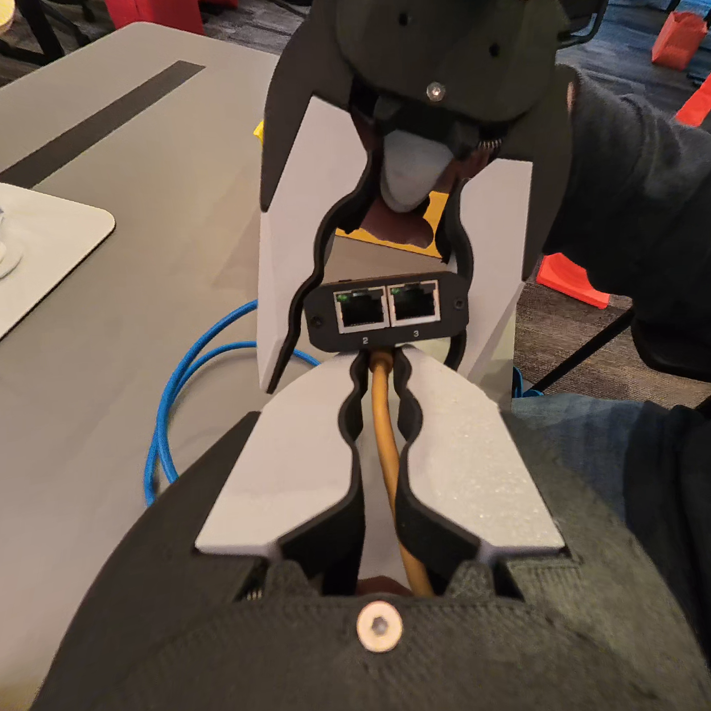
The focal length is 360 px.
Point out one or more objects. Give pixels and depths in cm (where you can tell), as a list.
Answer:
- grey table (93, 274): 38.7 cm
- orange ethernet cord (384, 422)

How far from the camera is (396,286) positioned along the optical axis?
112mm

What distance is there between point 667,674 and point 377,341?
9.4 centimetres

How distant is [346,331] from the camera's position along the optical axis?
115 millimetres

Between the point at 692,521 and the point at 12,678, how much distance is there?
45.1 centimetres

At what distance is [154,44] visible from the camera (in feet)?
2.318

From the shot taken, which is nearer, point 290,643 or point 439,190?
point 290,643

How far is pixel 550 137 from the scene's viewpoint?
12.5 cm

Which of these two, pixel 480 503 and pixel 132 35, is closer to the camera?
pixel 480 503

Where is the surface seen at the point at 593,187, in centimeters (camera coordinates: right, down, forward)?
(14.6, -10.2, 21.6)

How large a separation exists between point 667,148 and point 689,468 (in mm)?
233

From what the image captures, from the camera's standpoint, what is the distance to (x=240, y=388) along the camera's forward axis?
0.324 meters

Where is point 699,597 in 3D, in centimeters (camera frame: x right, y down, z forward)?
(23.9, 16.8, 22.1)

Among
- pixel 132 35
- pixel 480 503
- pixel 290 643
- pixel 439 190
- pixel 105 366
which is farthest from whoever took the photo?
pixel 132 35

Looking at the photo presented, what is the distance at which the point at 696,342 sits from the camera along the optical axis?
294 mm

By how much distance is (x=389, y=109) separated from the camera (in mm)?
125

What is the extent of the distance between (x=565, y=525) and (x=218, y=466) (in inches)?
2.80

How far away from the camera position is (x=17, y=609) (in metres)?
0.228
